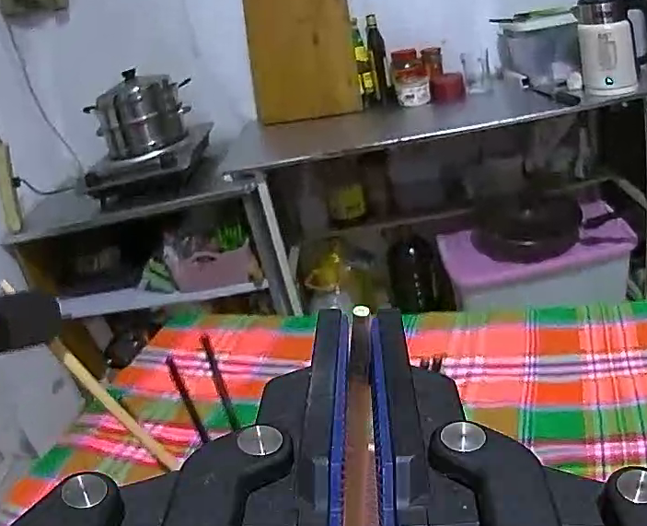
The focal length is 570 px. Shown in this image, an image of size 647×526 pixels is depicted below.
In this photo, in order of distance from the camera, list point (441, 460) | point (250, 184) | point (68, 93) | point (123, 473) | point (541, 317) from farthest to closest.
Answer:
point (68, 93), point (250, 184), point (541, 317), point (123, 473), point (441, 460)

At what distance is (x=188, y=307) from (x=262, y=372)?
1.02 meters

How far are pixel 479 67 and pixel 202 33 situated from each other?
33.62 inches

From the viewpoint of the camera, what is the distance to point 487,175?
161.9 cm

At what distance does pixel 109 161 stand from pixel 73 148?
1.433ft

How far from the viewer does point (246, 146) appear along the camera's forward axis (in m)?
1.48

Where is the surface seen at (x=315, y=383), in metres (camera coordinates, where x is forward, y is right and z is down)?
(0.096, -0.002, 0.021)

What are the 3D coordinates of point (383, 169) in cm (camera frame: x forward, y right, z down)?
(165.2, 17.6, -27.6)

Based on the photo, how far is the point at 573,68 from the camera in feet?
4.43

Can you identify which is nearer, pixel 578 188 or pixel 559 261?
pixel 559 261

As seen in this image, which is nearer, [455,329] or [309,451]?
[309,451]

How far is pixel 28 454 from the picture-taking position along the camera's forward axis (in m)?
1.40

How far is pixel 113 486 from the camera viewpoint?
7.3cm

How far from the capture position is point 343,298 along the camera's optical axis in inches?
66.66

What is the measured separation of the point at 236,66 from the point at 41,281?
872 mm

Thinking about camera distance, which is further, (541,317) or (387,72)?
(387,72)

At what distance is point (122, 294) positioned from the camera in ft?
4.99

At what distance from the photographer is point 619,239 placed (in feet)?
4.52

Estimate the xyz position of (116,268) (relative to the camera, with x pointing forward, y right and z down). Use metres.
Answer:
(1.545, -0.589, 0.027)

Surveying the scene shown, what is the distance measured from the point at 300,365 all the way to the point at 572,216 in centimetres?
109.5

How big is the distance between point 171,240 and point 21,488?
100.6cm

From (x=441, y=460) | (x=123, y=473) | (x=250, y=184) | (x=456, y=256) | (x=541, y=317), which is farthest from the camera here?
(x=456, y=256)

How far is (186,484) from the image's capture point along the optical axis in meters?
0.07
